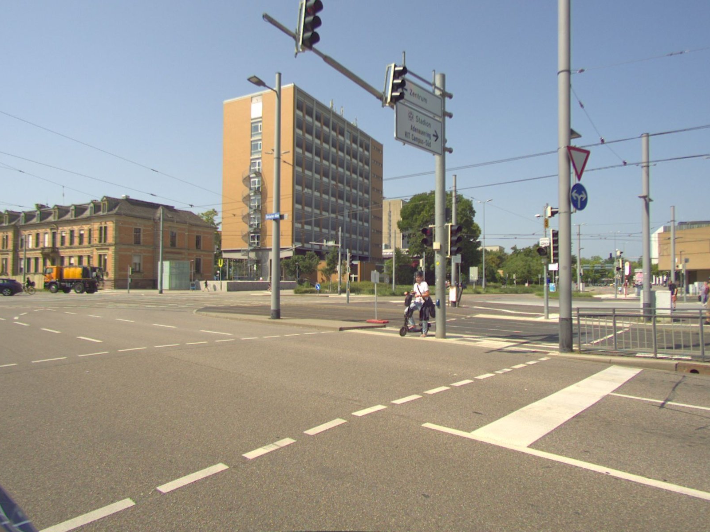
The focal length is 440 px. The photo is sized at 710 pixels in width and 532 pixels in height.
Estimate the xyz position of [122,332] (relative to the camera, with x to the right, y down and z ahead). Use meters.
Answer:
(-6.31, 1.76, 11.77)

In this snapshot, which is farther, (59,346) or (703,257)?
(703,257)

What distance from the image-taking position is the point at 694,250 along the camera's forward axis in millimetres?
52619

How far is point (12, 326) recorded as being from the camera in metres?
13.2

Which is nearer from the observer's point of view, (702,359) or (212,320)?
(702,359)

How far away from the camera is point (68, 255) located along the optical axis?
7027 centimetres

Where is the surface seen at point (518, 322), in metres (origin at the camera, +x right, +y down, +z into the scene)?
(6.59, 2.23, 18.15)

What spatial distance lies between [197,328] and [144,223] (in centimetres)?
6256

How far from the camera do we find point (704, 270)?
5552 centimetres

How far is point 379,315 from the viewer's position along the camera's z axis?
20.8 metres

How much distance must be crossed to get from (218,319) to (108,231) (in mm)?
56985

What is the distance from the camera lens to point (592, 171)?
9.63 m

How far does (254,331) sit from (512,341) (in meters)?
7.05

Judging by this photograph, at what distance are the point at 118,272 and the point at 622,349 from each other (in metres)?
68.0

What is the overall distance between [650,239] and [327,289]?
2386 inches

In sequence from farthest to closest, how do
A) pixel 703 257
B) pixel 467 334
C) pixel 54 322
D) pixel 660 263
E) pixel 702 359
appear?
pixel 660 263, pixel 703 257, pixel 54 322, pixel 467 334, pixel 702 359

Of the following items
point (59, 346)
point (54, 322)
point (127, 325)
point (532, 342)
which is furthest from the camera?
point (54, 322)

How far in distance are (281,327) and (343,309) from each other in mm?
10803

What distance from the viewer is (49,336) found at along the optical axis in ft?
35.1

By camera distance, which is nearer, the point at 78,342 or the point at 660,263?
the point at 78,342

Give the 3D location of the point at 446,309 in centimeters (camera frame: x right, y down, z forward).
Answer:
(242, 113, 1193)

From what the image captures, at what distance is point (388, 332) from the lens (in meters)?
13.0

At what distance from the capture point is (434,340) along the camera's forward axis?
11185 millimetres
